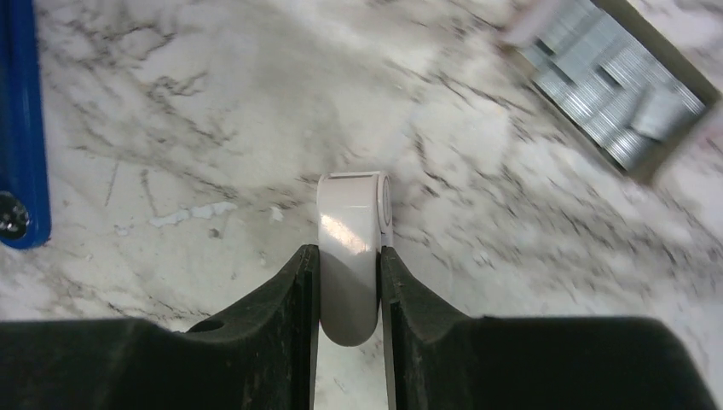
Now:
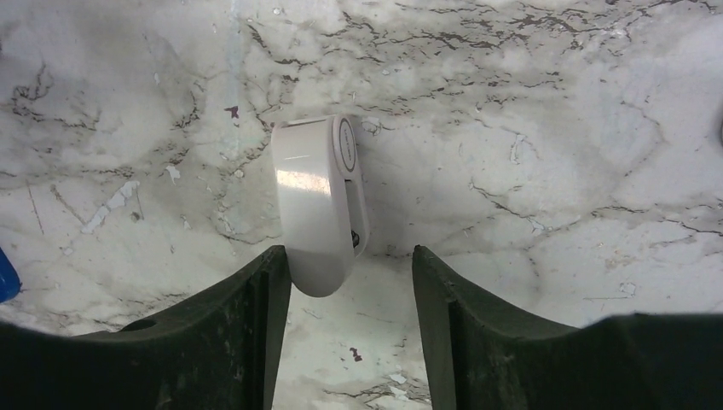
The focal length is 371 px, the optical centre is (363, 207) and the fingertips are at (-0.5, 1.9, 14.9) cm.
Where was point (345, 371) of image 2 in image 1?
out of view
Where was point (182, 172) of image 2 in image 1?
[286, 218]
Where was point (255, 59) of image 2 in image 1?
[409, 163]
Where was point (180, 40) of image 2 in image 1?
[348, 116]
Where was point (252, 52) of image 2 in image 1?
[409, 156]
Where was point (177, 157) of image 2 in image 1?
[288, 204]
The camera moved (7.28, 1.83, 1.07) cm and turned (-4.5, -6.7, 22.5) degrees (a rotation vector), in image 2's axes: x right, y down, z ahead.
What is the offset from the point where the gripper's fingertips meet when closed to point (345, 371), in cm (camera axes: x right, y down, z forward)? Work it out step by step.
Same point in image 1: out of view, so can't triangulate
Estimated depth ≈ 20.4 cm
Right of the camera = (x - centre x) · depth / focal length = (345 - 363) · 20.4 / 371 = -1.0 cm
Down from the camera = (y - centre y) · depth / focal length = (371 - 207) · 20.4 / 371 = 9.0 cm
Offset = (right, down, depth) - fingertips = (-1.0, 9.0, 20.4) - (-0.5, 1.9, 14.9) = (-0.5, 7.1, 5.5) cm
Is that point where the fingertips would close? no
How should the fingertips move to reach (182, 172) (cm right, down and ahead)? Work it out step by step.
Same point in image 1: (286, 218)
Lens distortion: small
Without the rotation = (286, 218) rotated by (4.5, 6.7, -22.5) degrees = (334, 209)
Parallax in x = 334 - 182 = 152 px
Pixels from centre = 334 - 363 = -29 px
Depth = (focal length · move right - pixels from centre · move ahead) / parallax = (371 · 7.28 - (-29) · 1.07) / 152 = (2700.88 - (-31.03)) / 152 = 2731.91 / 152 = 18.0 cm
Right of the camera = (x - centre x) · depth / focal length = (182 - 363) · 18.0 / 371 = -8.8 cm
Down from the camera = (y - centre y) · depth / focal length = (172 - 207) · 18.0 / 371 = -1.7 cm
Offset = (right, down, depth) - fingertips = (-8.8, -1.7, 18.0) - (-0.5, 1.9, 14.9) = (-8.3, -3.6, 3.1) cm
Is that point where the fingertips would close? no
